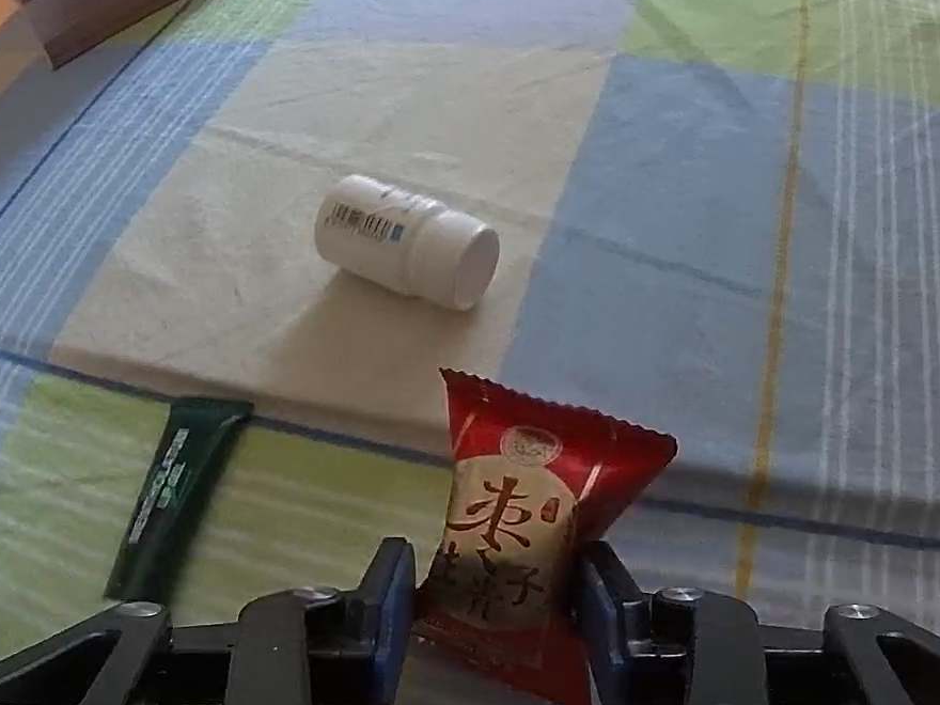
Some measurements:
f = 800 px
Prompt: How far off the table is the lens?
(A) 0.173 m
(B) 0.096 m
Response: A

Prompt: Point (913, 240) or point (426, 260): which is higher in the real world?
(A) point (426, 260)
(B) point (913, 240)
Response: A

